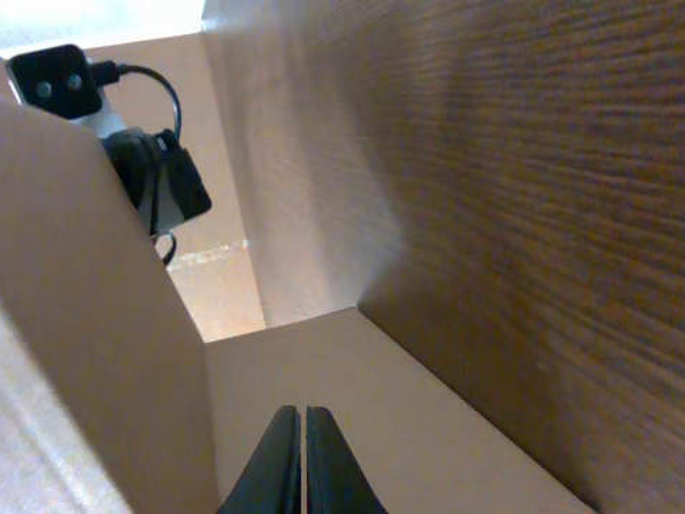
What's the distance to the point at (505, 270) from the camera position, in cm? Around 14.3 cm.
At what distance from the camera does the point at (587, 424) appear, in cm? Around 12.6 cm.
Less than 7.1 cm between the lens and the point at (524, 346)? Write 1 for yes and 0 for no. 0
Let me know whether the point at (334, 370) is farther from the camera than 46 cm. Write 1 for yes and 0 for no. 0
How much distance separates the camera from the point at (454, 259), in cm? Around 17.0 cm.
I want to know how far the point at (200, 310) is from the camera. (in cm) Around 98.3 cm.
